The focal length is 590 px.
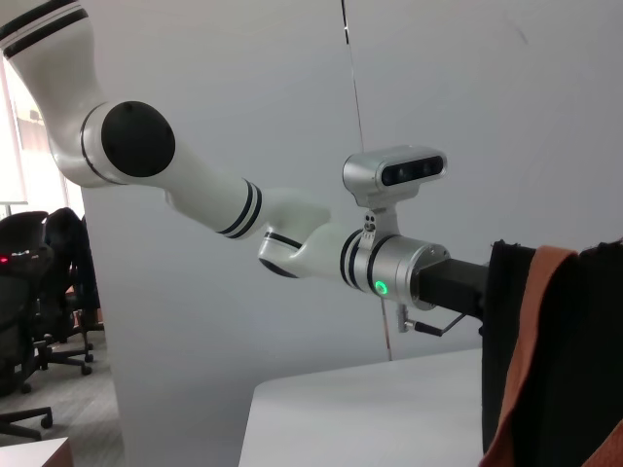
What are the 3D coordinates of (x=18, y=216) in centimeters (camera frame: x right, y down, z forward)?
(-153.1, -9.5, 304.7)

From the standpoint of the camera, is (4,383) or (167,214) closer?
(167,214)

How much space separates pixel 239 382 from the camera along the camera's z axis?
89.1 centimetres

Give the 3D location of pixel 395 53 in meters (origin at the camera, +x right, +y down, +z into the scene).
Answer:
(0.113, -0.264, 0.859)

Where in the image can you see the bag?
[574,371]

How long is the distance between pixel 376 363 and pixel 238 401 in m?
0.216

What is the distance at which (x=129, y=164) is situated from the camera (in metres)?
0.450

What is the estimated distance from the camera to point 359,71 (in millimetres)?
858

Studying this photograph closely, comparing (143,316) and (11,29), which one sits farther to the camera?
(143,316)

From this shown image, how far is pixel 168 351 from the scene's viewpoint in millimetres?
881

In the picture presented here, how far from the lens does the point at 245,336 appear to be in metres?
0.885

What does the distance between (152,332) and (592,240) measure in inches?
26.60

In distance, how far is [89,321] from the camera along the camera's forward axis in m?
4.074

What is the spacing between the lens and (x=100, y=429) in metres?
2.566

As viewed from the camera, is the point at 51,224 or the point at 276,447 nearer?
the point at 276,447

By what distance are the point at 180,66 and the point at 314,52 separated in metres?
0.193

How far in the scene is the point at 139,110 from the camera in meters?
0.449

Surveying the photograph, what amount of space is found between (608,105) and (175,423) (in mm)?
802
